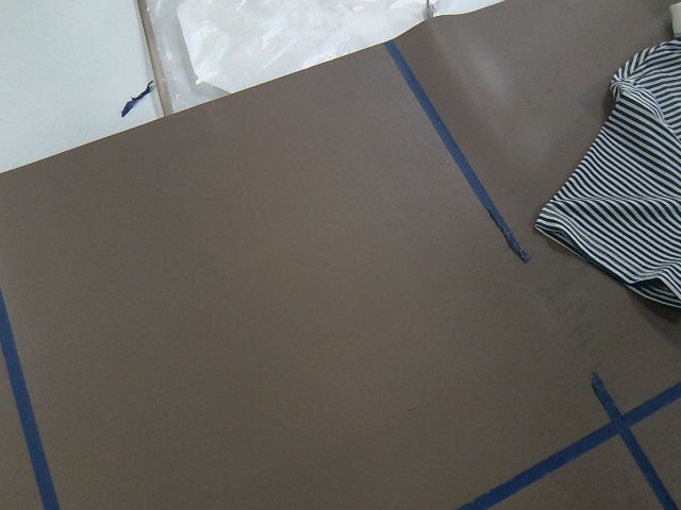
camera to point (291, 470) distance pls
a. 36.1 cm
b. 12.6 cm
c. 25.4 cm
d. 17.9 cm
a
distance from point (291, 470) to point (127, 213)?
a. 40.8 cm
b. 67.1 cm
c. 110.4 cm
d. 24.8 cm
d
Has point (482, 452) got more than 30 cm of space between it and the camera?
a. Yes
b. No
a
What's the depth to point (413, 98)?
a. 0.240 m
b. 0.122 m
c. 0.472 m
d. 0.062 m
c
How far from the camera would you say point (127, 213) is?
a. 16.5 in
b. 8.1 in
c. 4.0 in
a
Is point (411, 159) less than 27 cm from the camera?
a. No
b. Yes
a
